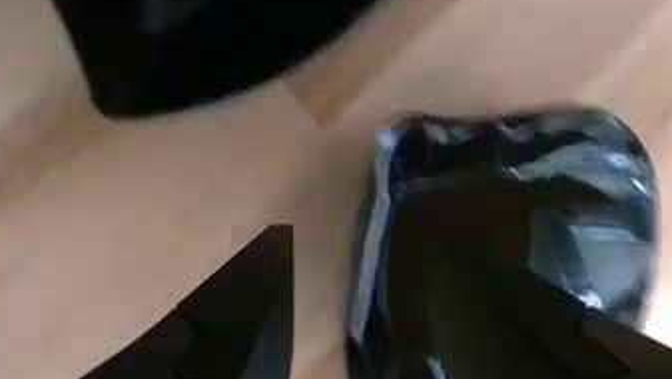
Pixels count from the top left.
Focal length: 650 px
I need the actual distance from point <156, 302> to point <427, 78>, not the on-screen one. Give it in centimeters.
About 7.5 centimeters apart.

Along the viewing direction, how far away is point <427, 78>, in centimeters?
About 14.3 centimeters from the camera.

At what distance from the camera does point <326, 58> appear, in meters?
Roughly 0.130 meters.

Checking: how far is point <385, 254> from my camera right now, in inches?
I'd say 4.9 inches.

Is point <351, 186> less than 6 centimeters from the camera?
No

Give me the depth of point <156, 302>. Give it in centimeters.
13.2 centimeters or so.

